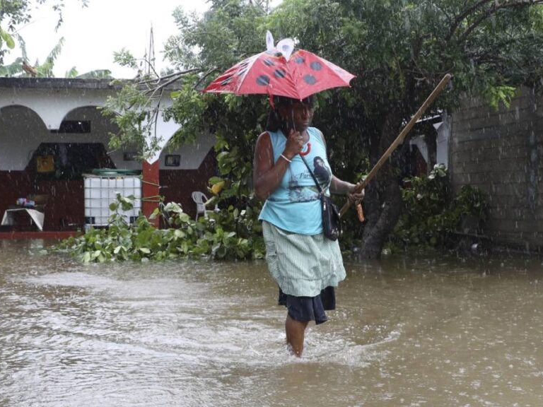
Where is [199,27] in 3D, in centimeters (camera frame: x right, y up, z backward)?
(-88, 216, -897)

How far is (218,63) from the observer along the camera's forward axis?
8960 mm

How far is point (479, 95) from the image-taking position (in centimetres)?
868

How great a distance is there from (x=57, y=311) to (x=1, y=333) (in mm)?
963

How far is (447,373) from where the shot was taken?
4075mm

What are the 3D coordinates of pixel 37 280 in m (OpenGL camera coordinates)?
(-2.72, -0.89, -8.54)

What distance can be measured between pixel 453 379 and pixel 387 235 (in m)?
6.45

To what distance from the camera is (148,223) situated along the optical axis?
1138cm

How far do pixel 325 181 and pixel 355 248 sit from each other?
6.95 metres

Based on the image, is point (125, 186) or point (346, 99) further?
point (125, 186)

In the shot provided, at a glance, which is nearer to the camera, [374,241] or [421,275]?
[421,275]

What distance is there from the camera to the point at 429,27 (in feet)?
25.8

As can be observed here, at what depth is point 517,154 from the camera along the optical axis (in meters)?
11.1

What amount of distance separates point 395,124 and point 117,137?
3.93 metres

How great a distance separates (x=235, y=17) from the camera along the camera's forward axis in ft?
30.3

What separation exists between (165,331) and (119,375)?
4.23ft

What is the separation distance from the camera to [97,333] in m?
5.33

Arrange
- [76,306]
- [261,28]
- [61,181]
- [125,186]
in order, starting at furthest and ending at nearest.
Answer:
1. [61,181]
2. [125,186]
3. [261,28]
4. [76,306]

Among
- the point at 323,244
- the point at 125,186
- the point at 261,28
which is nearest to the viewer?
the point at 323,244

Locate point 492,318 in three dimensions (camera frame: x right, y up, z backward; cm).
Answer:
(176, -91, -577)

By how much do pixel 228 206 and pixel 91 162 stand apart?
26.4 feet

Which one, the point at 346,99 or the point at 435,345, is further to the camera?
the point at 346,99

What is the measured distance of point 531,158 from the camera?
35.2ft
